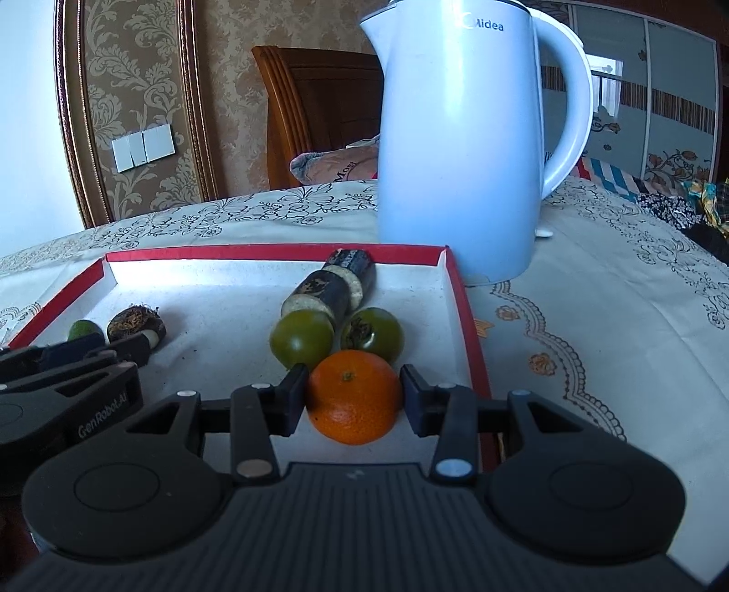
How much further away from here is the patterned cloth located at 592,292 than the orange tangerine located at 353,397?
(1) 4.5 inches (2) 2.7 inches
(1)
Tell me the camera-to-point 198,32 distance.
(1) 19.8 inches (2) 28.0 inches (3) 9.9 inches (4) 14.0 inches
(2)
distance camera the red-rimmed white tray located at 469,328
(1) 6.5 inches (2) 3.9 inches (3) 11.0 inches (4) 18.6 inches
(1)
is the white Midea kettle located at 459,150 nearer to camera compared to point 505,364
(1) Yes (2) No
(2)
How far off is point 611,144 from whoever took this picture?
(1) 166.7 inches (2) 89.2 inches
(2)
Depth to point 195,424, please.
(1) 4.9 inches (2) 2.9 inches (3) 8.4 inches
(2)
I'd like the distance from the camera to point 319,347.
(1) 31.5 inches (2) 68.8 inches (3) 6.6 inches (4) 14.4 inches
(3)
